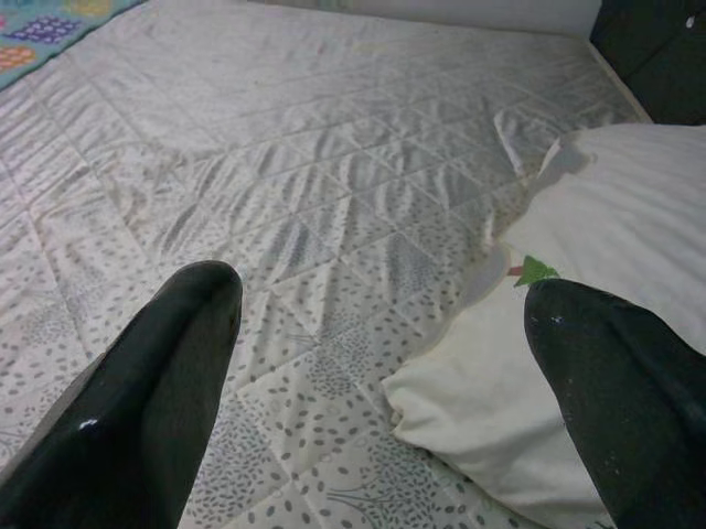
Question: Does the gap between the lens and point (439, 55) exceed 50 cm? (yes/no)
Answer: Yes

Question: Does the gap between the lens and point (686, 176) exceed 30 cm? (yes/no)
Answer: Yes

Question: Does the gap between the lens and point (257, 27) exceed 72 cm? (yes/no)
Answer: Yes

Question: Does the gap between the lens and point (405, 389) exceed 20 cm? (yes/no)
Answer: Yes

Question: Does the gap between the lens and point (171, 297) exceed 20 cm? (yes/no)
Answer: No

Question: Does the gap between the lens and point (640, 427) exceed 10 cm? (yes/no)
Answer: No

